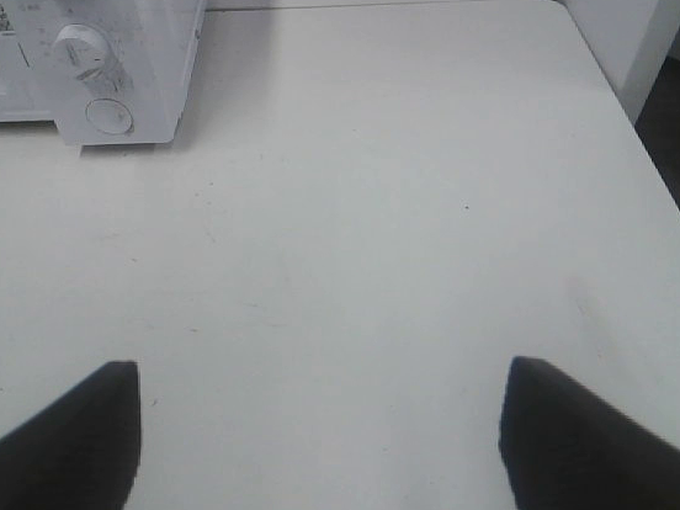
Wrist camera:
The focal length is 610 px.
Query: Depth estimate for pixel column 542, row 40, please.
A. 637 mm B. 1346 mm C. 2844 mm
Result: A
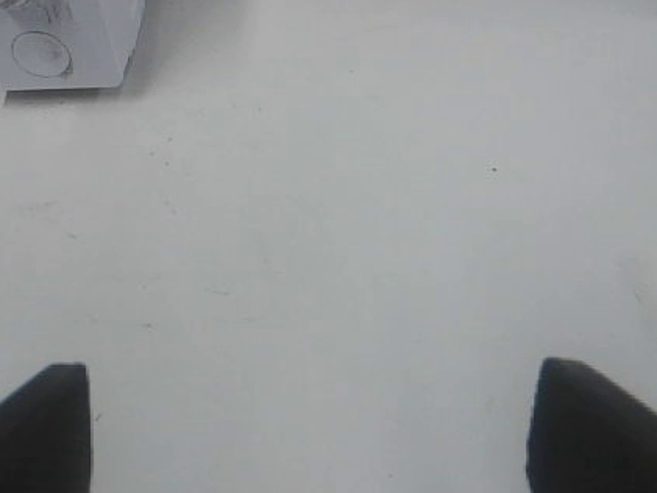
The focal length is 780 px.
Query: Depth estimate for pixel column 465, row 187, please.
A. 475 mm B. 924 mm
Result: A
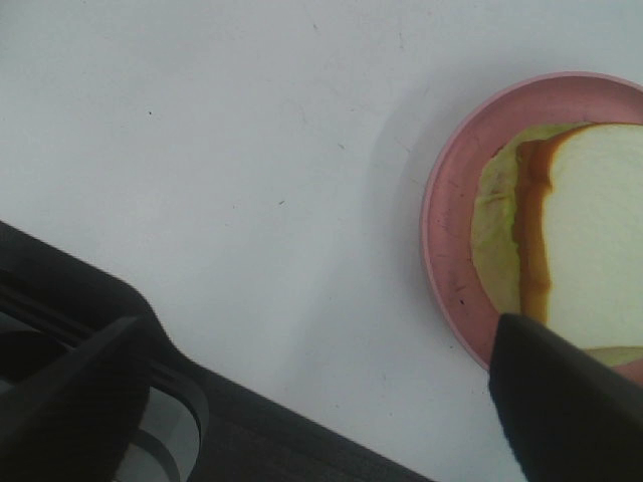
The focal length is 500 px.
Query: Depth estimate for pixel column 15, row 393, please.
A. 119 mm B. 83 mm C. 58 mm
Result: B
